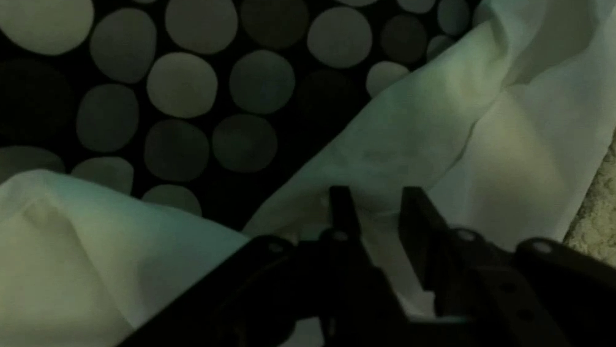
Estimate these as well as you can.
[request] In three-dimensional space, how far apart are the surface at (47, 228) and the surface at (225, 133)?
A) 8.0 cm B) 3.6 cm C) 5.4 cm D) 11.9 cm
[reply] A
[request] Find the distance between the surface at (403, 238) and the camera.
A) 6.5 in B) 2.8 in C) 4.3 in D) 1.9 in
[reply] A
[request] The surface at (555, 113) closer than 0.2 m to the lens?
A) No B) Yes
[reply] A
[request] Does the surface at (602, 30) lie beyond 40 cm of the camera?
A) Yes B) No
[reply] B
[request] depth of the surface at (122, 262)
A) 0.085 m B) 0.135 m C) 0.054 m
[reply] B
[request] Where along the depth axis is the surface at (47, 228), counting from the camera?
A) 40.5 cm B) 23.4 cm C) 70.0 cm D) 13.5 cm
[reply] D
